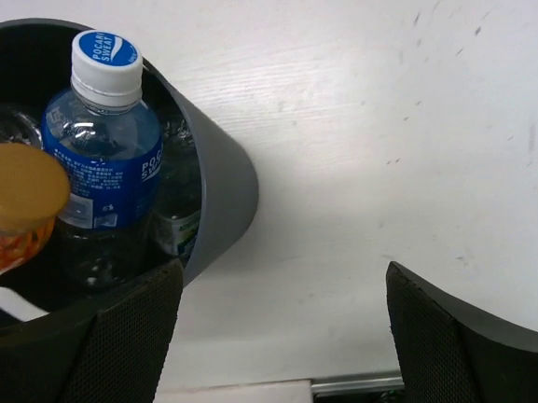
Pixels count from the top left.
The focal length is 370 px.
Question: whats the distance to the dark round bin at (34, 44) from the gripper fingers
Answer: 20.2 cm from the fingertips.

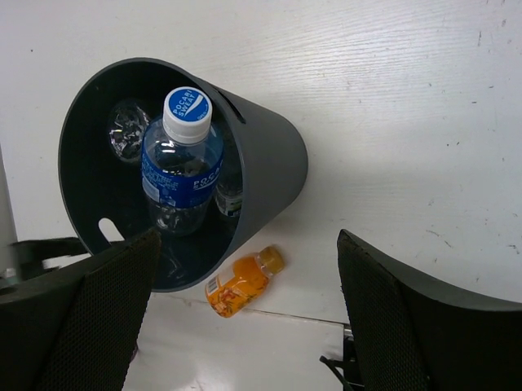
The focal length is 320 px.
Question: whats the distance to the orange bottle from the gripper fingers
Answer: 32.4 cm from the fingertips.

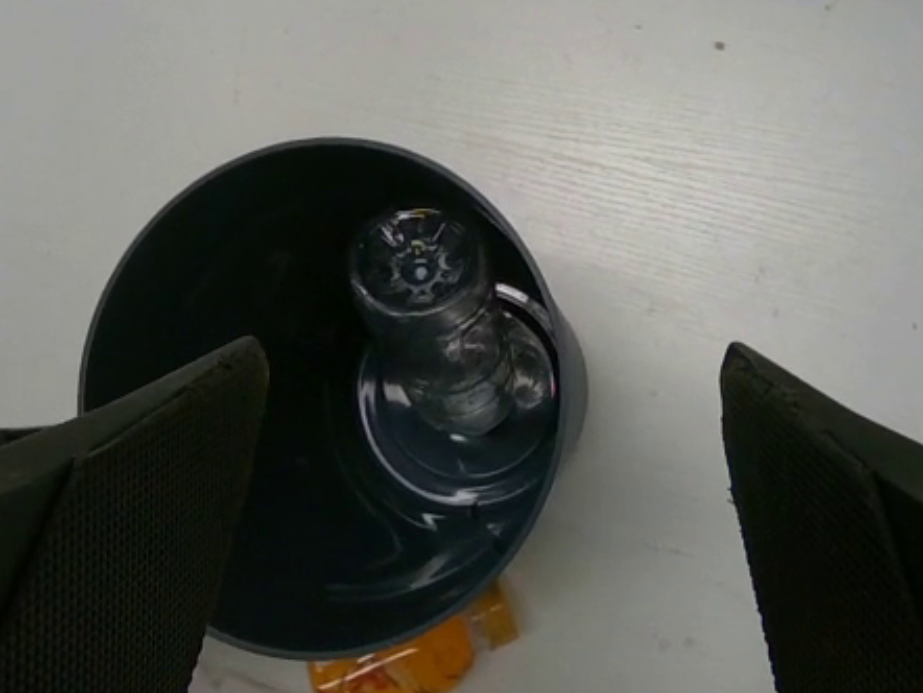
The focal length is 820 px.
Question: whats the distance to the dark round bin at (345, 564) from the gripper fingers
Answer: 29.8 cm from the fingertips.

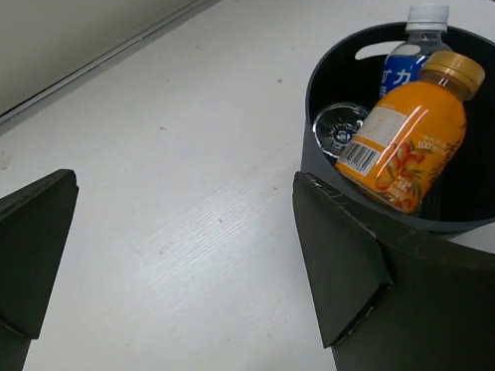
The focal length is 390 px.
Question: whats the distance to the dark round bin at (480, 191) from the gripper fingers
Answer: 33.5 cm from the fingertips.

